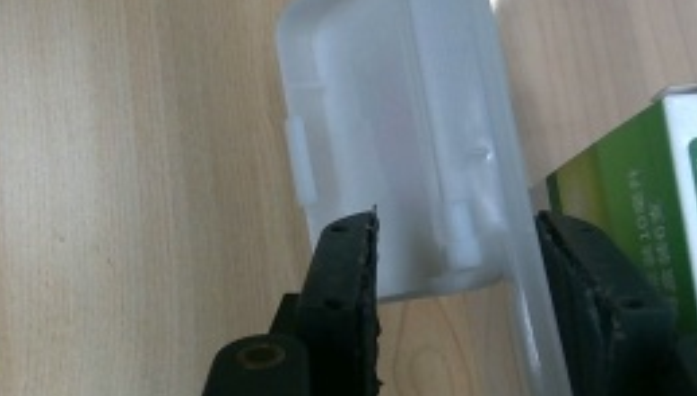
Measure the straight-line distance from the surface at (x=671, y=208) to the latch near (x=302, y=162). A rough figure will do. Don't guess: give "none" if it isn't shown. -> approximately 0.08 metres
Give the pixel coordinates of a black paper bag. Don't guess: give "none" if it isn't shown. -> none
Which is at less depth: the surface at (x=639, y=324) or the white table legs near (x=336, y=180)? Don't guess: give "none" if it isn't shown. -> none
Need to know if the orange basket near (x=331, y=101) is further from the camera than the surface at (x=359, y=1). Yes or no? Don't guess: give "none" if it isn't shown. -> none
